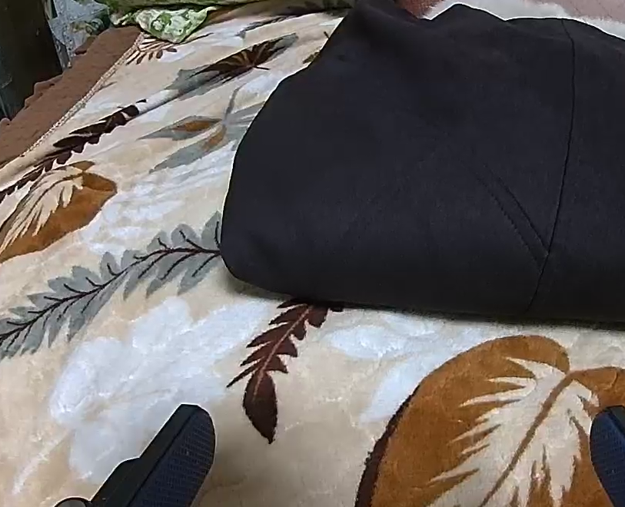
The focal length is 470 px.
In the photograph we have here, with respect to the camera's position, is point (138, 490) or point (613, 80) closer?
point (138, 490)

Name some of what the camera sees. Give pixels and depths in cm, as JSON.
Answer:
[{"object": "leaf-patterned blanket", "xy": [483, 455], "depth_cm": 17.2}]

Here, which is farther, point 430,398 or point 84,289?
point 84,289

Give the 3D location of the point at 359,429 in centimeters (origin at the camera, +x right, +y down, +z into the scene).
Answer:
(1.8, 7.5, 19.2)

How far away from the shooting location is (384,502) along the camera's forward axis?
16.7 centimetres

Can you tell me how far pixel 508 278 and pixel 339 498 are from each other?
120mm

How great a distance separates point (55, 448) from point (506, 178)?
0.253m

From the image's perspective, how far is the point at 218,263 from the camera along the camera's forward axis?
0.283 meters

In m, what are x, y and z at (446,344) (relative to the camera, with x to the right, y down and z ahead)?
(0.064, 0.044, 0.220)

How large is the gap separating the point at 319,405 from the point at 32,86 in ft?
3.642

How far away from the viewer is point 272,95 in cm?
31.6

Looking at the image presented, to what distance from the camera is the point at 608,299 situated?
187 millimetres

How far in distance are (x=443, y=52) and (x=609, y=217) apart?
134 mm

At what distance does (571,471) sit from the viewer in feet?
0.514

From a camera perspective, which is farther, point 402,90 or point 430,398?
point 402,90

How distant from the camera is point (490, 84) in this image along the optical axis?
226mm

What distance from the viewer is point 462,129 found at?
0.220 meters

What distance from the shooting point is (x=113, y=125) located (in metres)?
0.482
